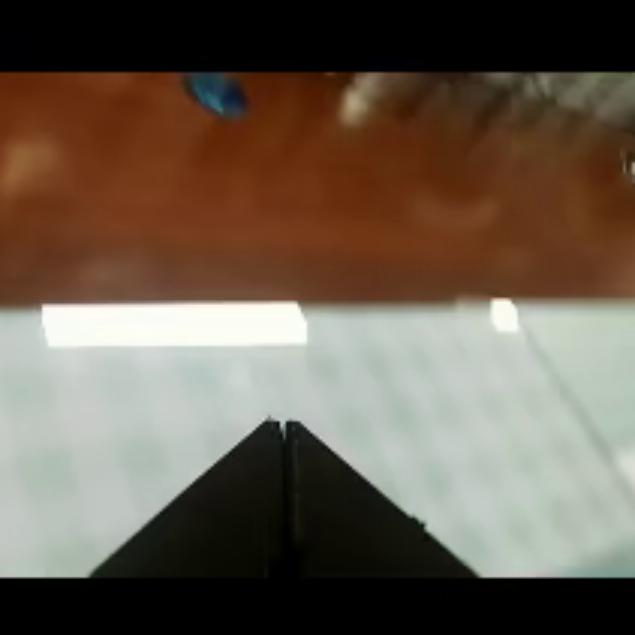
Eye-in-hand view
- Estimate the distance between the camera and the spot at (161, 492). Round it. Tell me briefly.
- The spot at (161, 492) is at a depth of 57 cm.
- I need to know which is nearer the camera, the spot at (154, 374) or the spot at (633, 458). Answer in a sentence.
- When the spot at (154, 374) and the spot at (633, 458) are compared by distance to the camera, the closer is the spot at (154, 374).
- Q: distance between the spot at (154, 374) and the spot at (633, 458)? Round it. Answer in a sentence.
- The distance from the spot at (154, 374) to the spot at (633, 458) is 67 cm.
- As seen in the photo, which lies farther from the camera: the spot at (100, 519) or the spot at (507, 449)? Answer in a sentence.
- Of the pair the spot at (100, 519) and the spot at (507, 449), the one farther out is the spot at (507, 449).
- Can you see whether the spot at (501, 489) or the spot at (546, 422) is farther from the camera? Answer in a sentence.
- Comparing the spot at (546, 422) and the spot at (501, 489), the more distant object is the spot at (546, 422).
